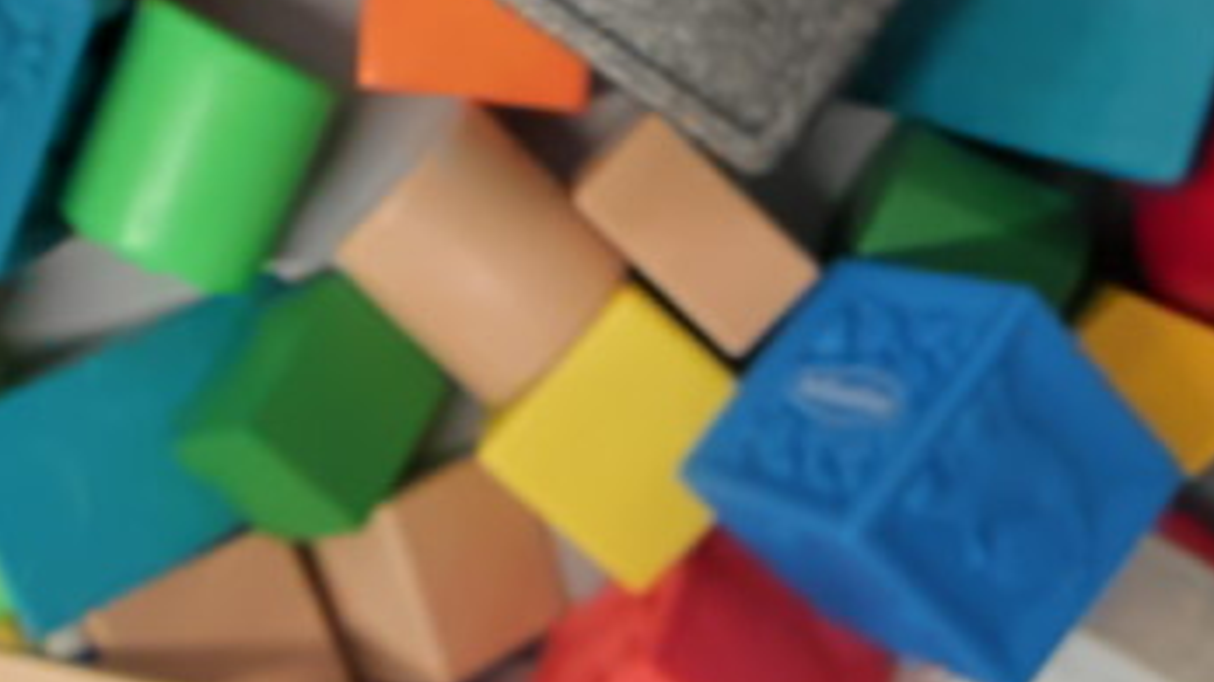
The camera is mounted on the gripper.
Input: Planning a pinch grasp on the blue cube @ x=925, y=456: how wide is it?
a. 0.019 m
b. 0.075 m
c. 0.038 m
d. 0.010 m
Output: b
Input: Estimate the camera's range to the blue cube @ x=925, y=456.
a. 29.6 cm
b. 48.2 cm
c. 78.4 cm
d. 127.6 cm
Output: a
